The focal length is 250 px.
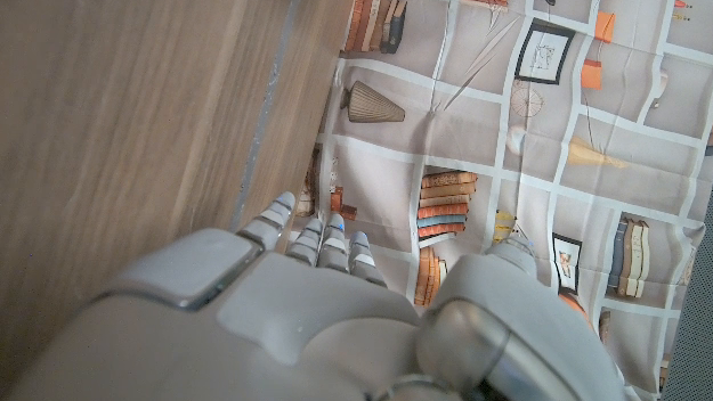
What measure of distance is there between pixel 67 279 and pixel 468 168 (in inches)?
21.27

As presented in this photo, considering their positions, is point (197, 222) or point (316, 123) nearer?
point (197, 222)

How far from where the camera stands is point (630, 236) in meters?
0.544

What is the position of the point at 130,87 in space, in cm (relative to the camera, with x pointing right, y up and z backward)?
(-10.0, 4.6, -11.6)

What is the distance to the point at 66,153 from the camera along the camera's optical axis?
0.098 meters

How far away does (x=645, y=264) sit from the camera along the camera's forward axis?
53.7 centimetres

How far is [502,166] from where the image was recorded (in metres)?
0.508

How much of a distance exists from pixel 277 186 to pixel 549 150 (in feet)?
1.764

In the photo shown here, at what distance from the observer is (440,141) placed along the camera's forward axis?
20.64 inches

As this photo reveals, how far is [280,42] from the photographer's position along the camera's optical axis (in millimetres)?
251

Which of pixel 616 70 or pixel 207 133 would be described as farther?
pixel 616 70

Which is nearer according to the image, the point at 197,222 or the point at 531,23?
the point at 197,222

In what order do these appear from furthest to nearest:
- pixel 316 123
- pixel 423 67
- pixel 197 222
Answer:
pixel 423 67
pixel 316 123
pixel 197 222

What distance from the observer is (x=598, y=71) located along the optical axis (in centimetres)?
54.0

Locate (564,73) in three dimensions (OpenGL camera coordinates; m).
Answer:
(0.441, 0.249, -0.540)

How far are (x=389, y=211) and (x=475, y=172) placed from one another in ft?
0.612

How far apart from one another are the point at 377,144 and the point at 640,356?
723mm

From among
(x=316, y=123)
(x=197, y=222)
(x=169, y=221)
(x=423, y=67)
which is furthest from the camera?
(x=423, y=67)

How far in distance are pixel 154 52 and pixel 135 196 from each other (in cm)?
6.5

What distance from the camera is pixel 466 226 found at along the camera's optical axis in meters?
0.518

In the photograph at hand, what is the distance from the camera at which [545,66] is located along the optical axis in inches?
21.35

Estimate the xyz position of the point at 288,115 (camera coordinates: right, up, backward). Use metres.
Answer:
(-0.084, 0.097, -0.320)

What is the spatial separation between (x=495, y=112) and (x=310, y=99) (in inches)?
15.07
